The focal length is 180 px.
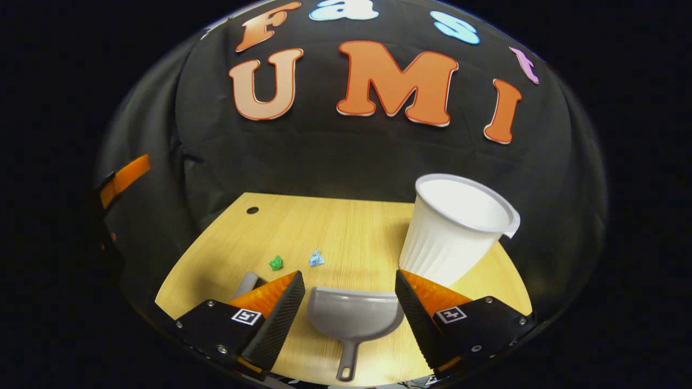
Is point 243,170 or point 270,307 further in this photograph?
point 243,170

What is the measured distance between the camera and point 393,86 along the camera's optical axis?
13.11 inches

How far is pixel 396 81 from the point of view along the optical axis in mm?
324

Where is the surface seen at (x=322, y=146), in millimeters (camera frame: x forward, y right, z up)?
(469, -67, 153)

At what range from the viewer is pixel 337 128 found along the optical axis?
43.0cm

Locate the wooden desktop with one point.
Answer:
(351, 233)

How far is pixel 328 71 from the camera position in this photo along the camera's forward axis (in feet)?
1.096

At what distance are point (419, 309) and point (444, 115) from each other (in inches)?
18.16

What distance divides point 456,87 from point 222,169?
0.795 meters

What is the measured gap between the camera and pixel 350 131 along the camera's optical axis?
43.0cm

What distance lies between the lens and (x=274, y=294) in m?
0.091

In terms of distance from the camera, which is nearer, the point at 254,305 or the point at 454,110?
the point at 254,305

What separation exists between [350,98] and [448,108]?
0.827ft

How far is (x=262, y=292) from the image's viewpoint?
0.091 meters

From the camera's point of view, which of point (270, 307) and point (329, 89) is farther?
point (329, 89)

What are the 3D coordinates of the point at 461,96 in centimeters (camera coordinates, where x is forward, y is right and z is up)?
(30.8, 30.0, 29.4)

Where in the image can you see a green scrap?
[275,263]

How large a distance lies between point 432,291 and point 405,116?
423mm

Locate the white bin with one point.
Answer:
[454,231]

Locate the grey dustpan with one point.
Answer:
[353, 320]

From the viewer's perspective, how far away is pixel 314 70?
1.097 feet

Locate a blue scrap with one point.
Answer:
[316,258]
